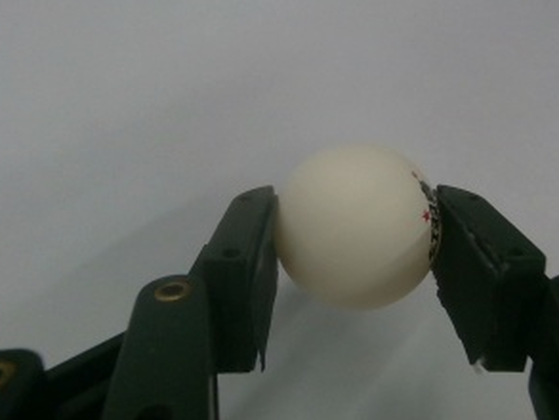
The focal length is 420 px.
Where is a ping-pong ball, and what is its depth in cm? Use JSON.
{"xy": [357, 226], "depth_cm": 7.2}
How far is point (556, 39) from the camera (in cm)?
25.7
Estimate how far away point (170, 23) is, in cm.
19.9
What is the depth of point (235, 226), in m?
0.080
